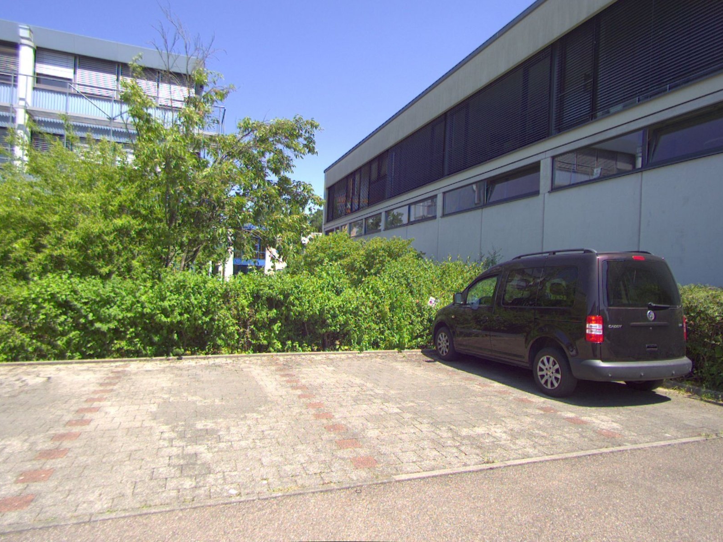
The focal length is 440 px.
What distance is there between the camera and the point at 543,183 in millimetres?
12704

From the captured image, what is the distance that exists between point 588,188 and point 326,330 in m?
7.46

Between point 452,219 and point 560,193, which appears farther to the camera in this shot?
point 452,219

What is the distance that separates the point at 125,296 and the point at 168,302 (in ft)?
2.26

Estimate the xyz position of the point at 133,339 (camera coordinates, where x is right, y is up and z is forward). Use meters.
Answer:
(-3.90, -1.12, 7.47)

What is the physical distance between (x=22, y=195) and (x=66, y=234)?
0.98 m

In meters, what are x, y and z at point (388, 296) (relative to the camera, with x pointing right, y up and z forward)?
(0.57, -0.52, 9.48)

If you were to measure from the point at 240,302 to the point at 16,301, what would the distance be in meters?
3.55

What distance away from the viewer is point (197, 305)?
7.60 m

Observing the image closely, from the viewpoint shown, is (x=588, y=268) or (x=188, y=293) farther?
(x=188, y=293)

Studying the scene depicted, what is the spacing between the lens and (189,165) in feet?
28.3

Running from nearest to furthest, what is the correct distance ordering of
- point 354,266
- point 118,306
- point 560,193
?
point 118,306
point 560,193
point 354,266

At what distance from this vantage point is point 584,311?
545 cm

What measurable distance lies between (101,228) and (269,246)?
12.9 feet

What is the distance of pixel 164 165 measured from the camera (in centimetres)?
816

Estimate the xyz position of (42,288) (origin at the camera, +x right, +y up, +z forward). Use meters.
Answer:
(-5.12, -0.27, 6.94)

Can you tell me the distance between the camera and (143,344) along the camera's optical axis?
7.54 m

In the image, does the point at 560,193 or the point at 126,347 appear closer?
the point at 126,347

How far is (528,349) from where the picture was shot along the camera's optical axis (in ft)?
20.4

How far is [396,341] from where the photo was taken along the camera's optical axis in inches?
359

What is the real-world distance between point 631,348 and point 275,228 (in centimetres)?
762

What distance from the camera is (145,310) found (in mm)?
7429

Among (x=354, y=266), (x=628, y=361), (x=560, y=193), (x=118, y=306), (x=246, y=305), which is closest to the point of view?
(x=628, y=361)
